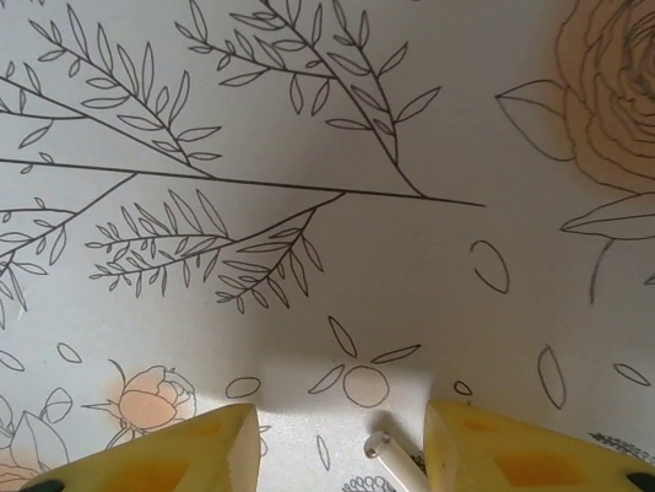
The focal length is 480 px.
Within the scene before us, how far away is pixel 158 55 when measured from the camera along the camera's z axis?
85 millimetres

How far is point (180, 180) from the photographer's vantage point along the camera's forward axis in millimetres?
91

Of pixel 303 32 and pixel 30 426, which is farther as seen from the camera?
pixel 30 426

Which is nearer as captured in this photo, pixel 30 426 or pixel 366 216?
pixel 366 216

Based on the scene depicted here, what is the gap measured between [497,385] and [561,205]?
0.118 feet

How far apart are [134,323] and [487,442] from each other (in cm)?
7.2

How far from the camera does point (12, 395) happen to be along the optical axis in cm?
11.1

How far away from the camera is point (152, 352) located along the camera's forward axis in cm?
10.2

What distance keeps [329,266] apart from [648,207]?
0.055 meters

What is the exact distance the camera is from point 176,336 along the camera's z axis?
10.0 cm

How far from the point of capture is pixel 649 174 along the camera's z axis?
7.7cm

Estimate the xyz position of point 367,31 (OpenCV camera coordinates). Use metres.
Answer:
(0.007, -0.035, 0.078)

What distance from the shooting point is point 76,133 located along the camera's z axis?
0.301 ft

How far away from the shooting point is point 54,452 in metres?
0.114

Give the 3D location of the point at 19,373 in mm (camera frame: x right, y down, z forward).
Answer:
(-70, 29, 109)

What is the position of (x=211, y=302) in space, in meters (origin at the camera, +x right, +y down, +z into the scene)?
(-0.023, 0.011, 0.096)

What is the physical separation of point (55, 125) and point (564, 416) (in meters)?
0.112

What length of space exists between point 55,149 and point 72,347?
0.043 metres

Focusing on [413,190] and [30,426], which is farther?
[30,426]

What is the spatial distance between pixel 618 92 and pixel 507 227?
0.027m

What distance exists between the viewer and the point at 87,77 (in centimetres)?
8.9
